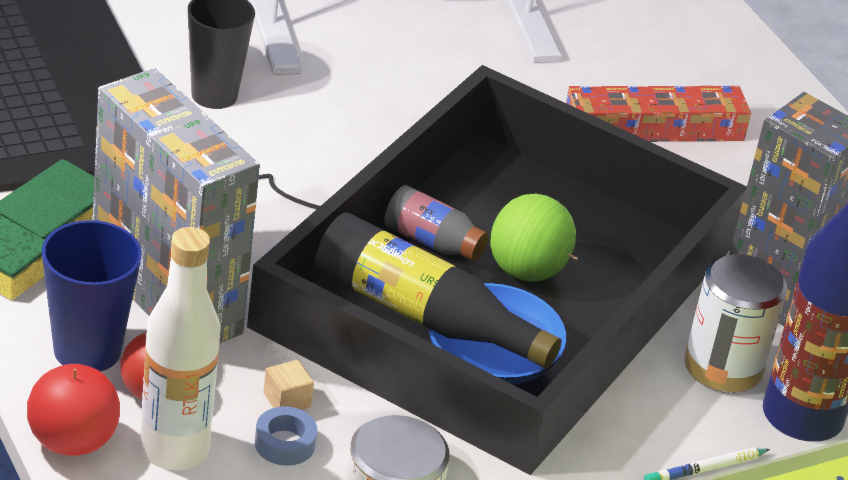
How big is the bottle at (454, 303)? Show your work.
True size ≈ 23.5 cm
Endpoints: (323, 238), (556, 354)
Apparent size = √((556 - 323)² + (354 - 238)²) = 260 px
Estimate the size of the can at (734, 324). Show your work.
True size ≈ 12.6 cm
Endpoints: (717, 390), (752, 256)
Apparent size = √((752 - 717)² + (390 - 256)²) = 138 px
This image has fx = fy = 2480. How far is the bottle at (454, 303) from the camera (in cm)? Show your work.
Distance from the camera = focal length · true size / apparent size = 2480 · 23.5 / 260 = 224.2 cm
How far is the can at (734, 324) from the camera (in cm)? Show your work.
Distance from the camera = focal length · true size / apparent size = 2480 · 12.6 / 138 = 226.4 cm
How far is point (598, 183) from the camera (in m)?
2.456
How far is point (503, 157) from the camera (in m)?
2.483
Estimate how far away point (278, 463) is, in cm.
211.7
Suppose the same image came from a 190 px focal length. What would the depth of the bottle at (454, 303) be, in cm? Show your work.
Distance from the camera = focal length · true size / apparent size = 190 · 23.5 / 260 = 17.2 cm
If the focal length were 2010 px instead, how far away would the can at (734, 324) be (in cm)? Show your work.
Distance from the camera = focal length · true size / apparent size = 2010 · 12.6 / 138 = 183.5 cm
